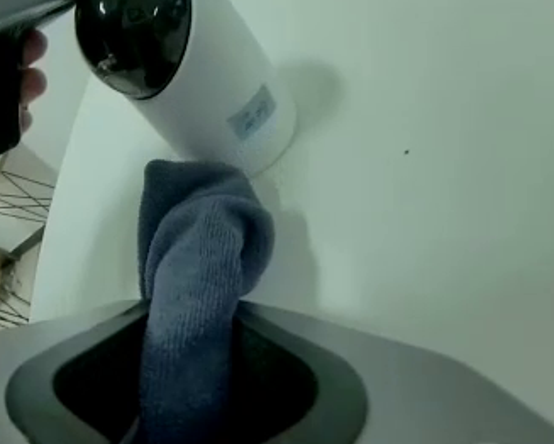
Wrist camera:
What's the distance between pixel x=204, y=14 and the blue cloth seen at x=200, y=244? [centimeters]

It's about 8.7cm.

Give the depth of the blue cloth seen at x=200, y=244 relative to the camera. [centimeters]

About 9.7cm from the camera.

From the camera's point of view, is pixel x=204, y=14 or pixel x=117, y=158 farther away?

Pixel x=117, y=158, by depth.

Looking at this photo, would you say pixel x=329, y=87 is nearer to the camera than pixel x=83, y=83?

Yes.

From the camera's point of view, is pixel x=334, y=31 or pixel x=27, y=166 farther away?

It's pixel x=27, y=166.

